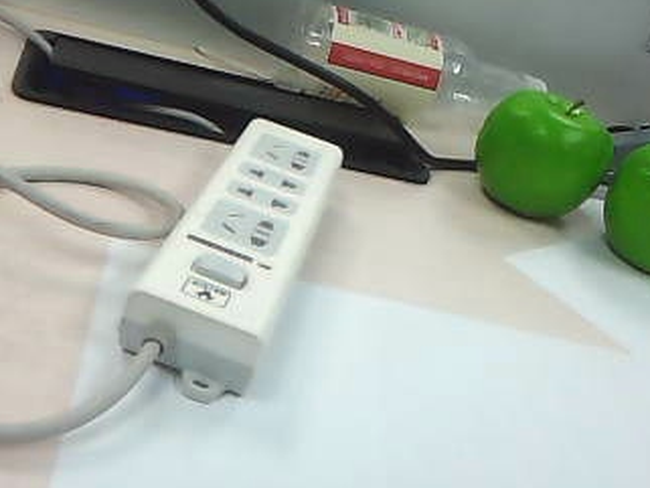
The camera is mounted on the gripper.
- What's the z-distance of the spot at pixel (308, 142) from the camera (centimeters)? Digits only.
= 50.2
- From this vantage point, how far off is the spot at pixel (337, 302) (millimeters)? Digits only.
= 441
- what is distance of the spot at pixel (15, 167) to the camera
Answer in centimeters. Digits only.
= 44.6
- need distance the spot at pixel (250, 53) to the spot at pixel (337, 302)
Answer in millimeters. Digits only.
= 287
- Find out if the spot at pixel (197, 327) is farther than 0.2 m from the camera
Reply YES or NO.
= YES
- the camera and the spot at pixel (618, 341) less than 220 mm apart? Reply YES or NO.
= NO
